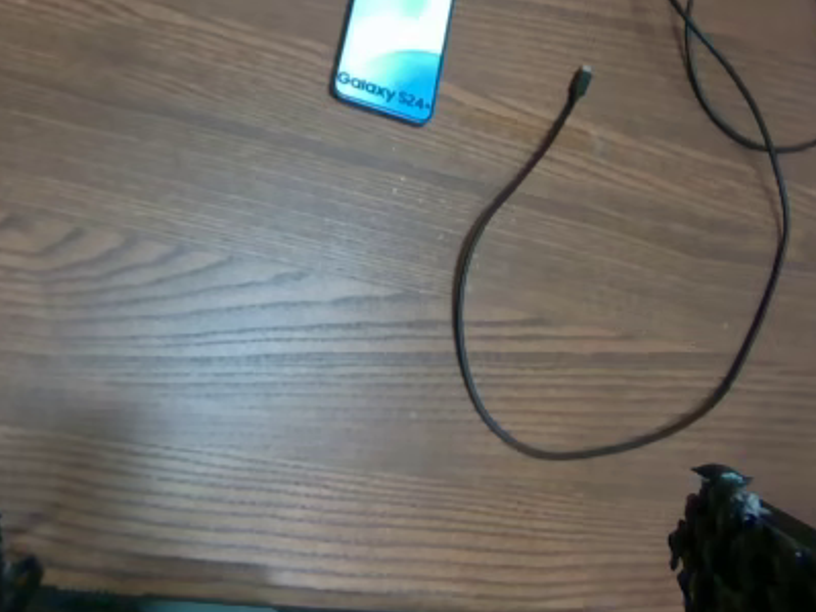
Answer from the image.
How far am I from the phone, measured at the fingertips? 44.1 cm, roughly.
